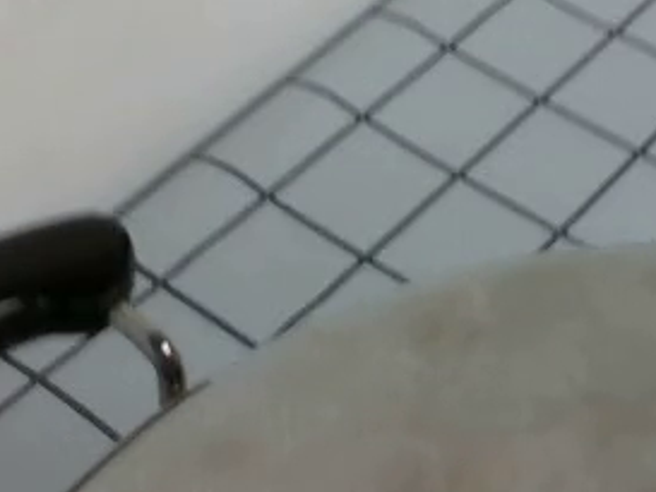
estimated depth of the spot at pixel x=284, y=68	53.2 cm
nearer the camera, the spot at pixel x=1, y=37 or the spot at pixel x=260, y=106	The spot at pixel x=1, y=37
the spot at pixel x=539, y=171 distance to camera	53.3 cm
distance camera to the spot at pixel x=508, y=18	58.6 cm
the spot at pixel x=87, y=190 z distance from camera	46.4 cm
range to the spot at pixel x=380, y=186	52.7 cm
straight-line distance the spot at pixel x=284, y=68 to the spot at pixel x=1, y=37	14.8 cm
